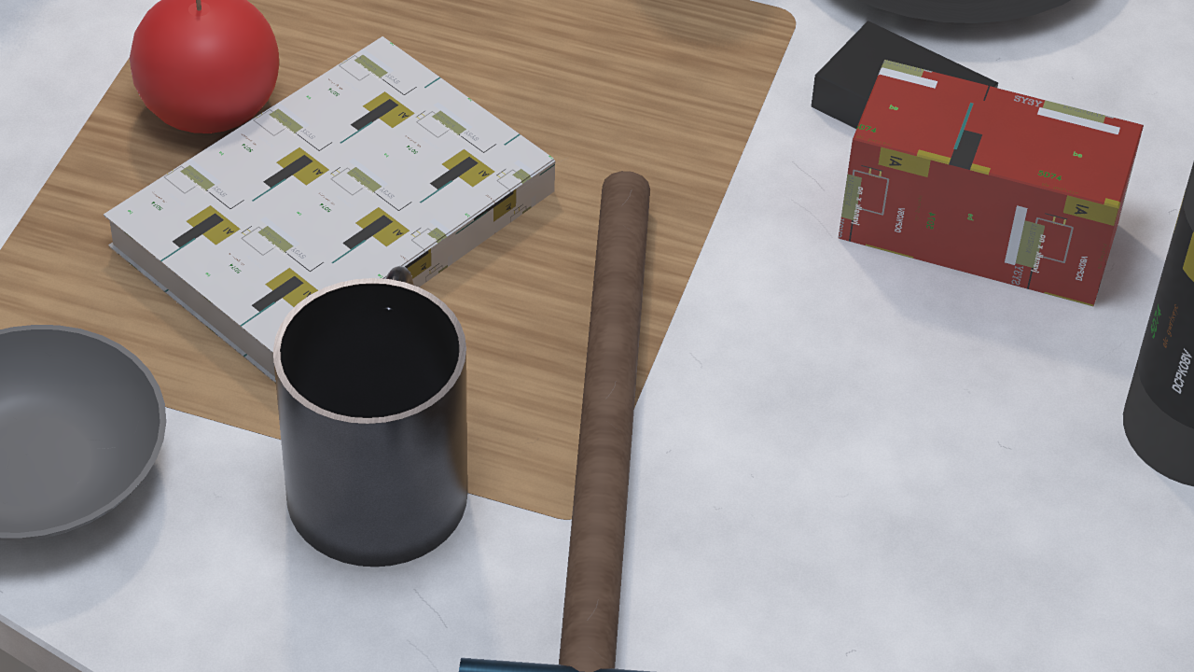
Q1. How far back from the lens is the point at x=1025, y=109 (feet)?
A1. Roughly 4.3 ft

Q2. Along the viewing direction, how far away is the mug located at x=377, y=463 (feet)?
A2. Roughly 3.8 ft

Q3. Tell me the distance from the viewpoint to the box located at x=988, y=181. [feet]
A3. Roughly 4.3 ft

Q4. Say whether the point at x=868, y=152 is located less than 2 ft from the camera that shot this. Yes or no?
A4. No

